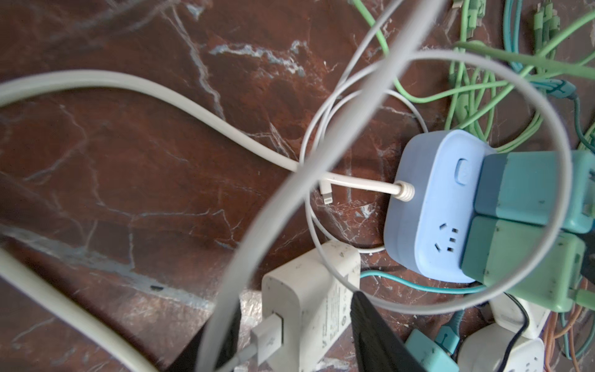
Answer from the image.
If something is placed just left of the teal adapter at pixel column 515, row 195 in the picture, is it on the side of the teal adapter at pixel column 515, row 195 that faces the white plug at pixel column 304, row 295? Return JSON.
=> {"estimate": "yes"}
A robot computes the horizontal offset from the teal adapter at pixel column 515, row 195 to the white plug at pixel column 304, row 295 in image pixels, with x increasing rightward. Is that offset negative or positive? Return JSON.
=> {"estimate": "negative"}
